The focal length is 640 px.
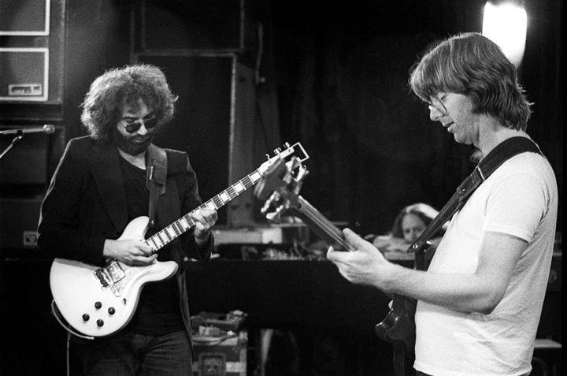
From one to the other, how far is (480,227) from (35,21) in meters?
2.49

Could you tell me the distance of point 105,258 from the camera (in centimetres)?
258

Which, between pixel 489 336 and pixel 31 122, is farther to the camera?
pixel 31 122

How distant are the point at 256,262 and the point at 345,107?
6.84 ft

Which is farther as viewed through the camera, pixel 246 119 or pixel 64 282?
pixel 246 119

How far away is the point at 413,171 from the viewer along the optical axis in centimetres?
550

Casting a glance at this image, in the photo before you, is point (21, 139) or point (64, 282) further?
point (21, 139)

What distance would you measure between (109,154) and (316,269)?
5.40ft

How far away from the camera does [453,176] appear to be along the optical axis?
17.1 ft

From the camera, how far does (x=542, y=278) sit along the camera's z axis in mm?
1634

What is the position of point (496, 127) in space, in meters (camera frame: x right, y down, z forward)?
(0.57, -0.16, 1.71)

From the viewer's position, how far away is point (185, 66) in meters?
3.70

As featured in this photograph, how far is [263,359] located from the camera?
4.50 meters

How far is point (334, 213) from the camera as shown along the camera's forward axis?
5.51 m

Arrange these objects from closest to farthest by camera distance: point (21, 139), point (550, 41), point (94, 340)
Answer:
point (94, 340) → point (21, 139) → point (550, 41)

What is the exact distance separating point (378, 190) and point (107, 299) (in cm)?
346

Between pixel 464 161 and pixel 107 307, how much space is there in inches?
120

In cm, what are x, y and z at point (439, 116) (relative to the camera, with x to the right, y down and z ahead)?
(43, -20, 177)

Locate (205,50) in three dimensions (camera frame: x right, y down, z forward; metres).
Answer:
(-0.46, -0.81, 3.80)

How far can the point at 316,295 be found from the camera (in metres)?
3.84

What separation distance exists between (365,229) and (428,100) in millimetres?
3709

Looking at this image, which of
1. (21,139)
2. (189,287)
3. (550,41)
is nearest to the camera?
(21,139)

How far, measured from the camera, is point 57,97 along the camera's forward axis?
3.23m
